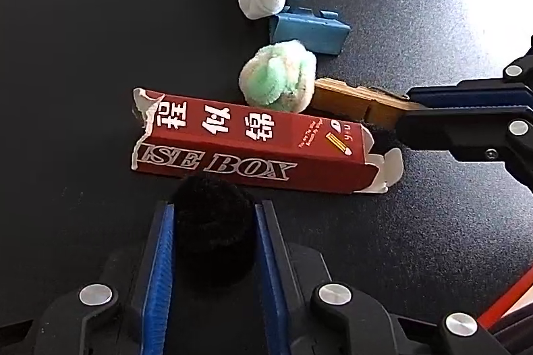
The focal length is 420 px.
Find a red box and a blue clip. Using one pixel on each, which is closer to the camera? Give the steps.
Red box: pixel (241, 143), depth ≈ 12.9 cm
Blue clip: pixel (320, 30), depth ≈ 16.4 cm
Comparison: 12.9 < 16.4
Closer: red box
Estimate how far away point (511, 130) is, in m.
0.110
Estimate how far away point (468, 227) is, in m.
0.141
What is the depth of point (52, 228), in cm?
12.1
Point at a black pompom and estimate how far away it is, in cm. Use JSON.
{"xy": [215, 213], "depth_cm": 11.4}
